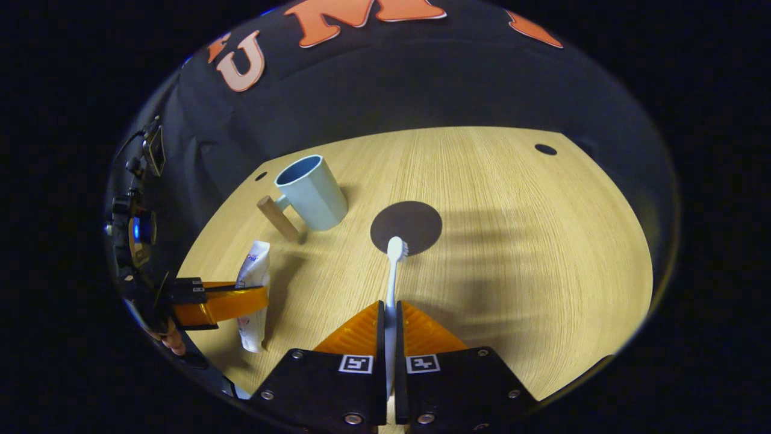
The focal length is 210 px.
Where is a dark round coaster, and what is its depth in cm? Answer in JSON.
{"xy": [408, 220], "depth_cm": 26.2}
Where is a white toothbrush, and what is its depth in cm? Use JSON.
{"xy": [397, 246], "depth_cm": 17.5}
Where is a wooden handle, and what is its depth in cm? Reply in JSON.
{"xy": [266, 205], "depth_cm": 20.7}
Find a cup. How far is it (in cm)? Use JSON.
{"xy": [306, 182], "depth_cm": 22.0}
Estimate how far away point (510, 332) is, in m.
0.142
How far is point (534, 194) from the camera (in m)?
0.234
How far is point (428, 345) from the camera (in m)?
0.090
